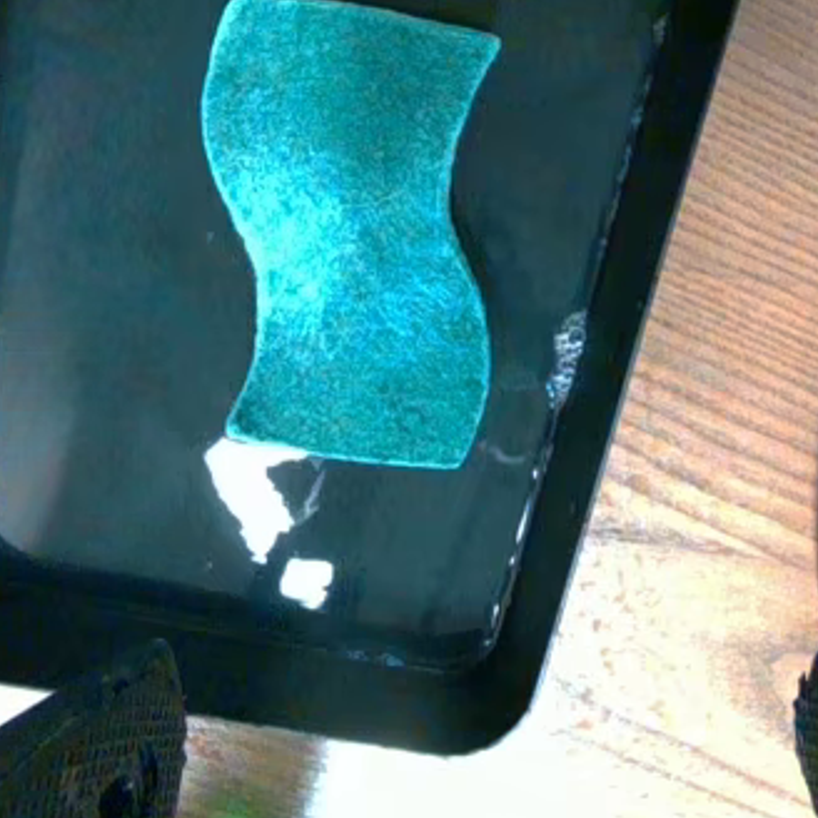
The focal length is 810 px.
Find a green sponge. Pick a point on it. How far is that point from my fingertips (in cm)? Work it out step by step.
Where the fingertips would meet: at (484, 688), depth ≈ 9.5 cm
Green sponge: at (345, 81), depth ≈ 21.1 cm
Ahead = object depth − fingertip depth = 21.1 − 9.5 = 11.6 cm
Right of the fingertips ≈ -3.8 cm
Down from the fingertips ≈ -11.7 cm
Distance = √(ahead² + right² + down²) = √(11.6² + (-3.8)² + (-11.7)²) = 16.9 cm
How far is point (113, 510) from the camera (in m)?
0.244
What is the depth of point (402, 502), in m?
0.253
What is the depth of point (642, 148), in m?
0.227
